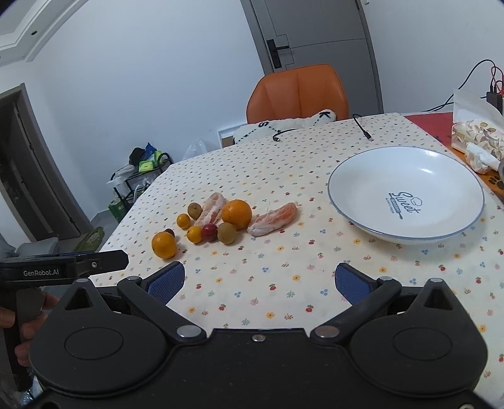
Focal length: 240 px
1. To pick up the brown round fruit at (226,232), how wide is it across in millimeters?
About 26 millimetres.
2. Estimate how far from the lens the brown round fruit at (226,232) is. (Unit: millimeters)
About 302 millimetres.
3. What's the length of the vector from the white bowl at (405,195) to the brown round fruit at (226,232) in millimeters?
About 246 millimetres.
